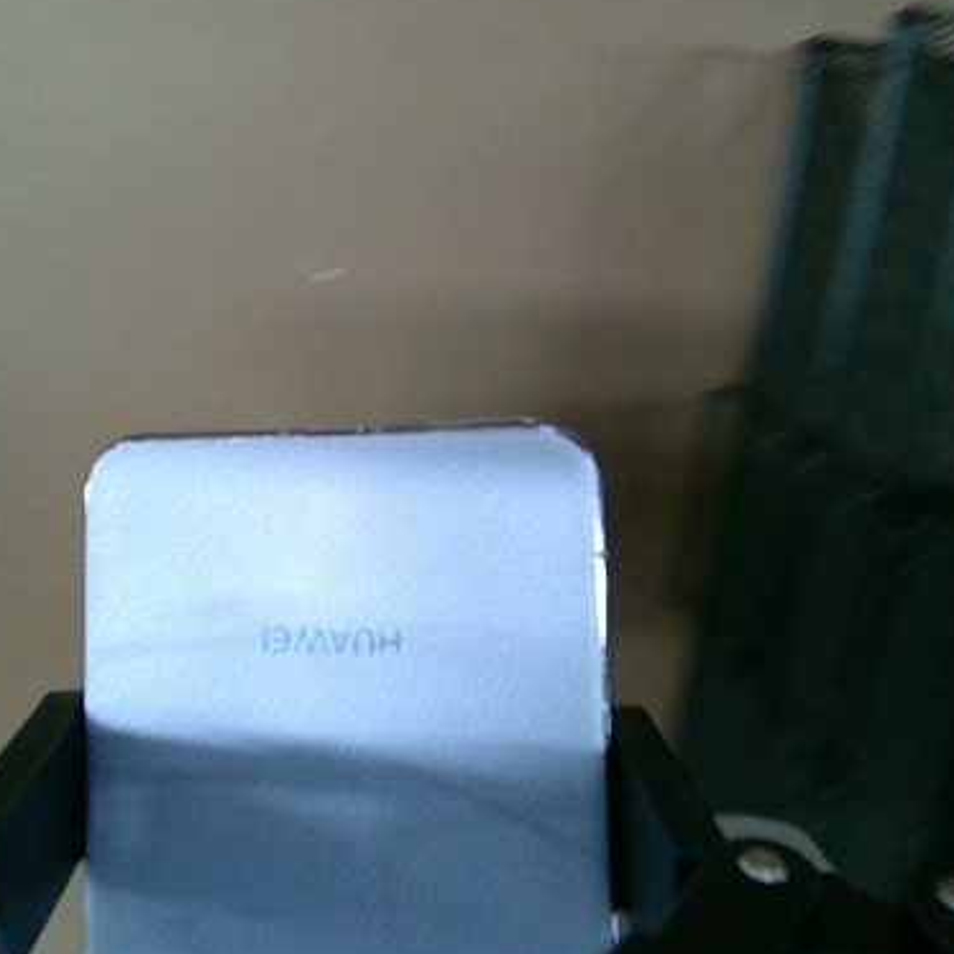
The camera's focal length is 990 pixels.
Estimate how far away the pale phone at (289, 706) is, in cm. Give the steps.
Actual span ≈ 7.4 cm
Edges: (85, 708), (607, 703)
Apparent span = √((607 - 85)² + (708 - 703)²) = 522 px
Depth = focal length × actual span / apparent span = 990 × 7.4 / 522 = 14.0 cm
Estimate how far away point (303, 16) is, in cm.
35.2
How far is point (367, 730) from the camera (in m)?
0.137
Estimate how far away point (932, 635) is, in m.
0.262
